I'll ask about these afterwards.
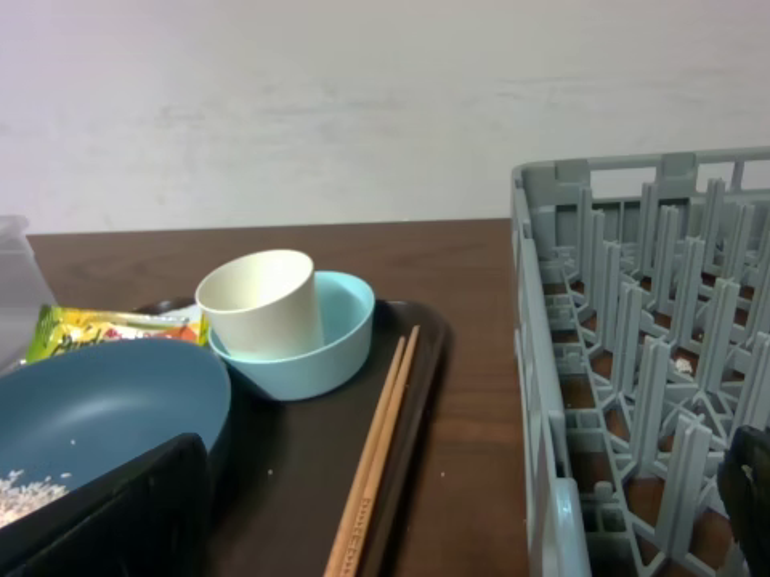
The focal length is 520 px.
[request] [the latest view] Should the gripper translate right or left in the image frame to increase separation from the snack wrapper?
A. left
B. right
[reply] B
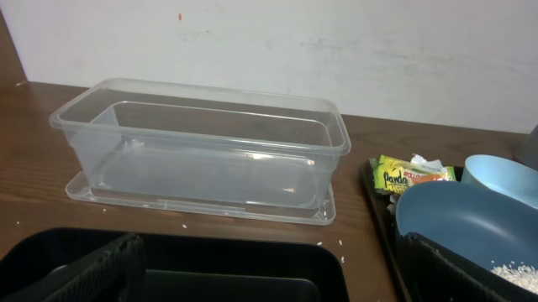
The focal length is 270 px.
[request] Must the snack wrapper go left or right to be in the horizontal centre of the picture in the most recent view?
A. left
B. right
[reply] A
